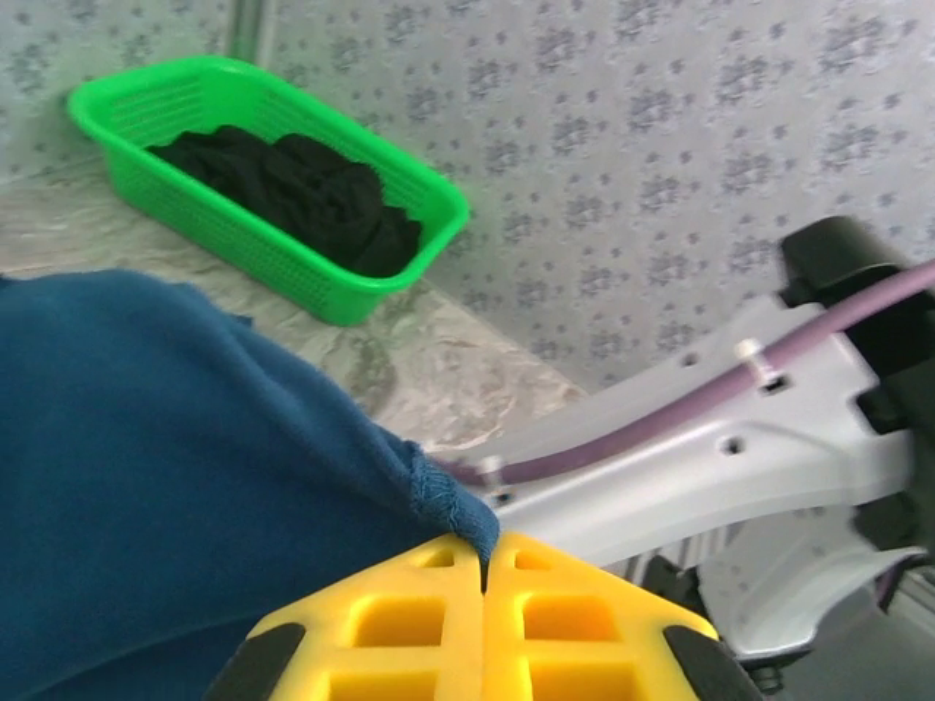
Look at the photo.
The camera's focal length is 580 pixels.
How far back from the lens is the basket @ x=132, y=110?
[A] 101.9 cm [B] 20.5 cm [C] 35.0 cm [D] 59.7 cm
[D]
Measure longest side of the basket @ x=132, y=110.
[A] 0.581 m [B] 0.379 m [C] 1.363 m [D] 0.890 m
[B]
